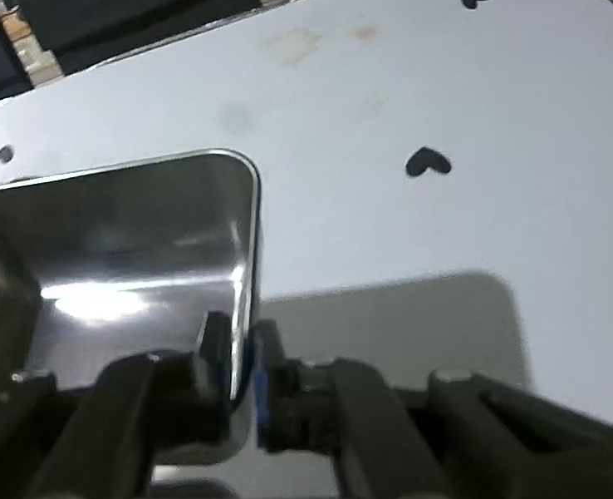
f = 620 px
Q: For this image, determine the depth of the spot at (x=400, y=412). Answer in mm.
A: Close to 76 mm.
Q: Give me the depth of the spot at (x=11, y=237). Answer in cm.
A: 18.5 cm or so.
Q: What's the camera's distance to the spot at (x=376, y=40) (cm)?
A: The depth is 43.2 cm.
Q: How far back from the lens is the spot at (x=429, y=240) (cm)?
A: About 31.0 cm from the camera.
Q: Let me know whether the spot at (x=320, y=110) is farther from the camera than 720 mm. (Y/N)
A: N
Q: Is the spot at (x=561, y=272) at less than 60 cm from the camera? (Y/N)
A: Y
